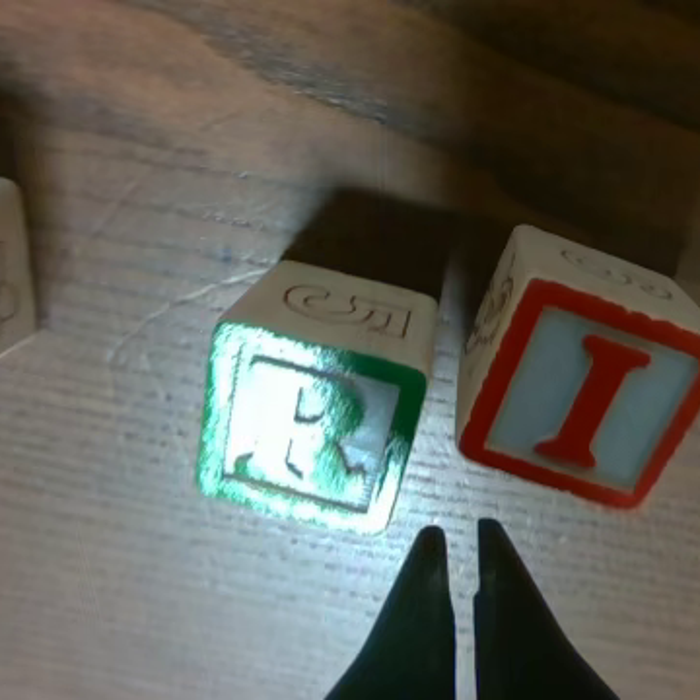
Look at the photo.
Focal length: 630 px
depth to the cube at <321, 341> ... 8.4 centimetres.
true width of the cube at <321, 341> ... 2.9 centimetres.
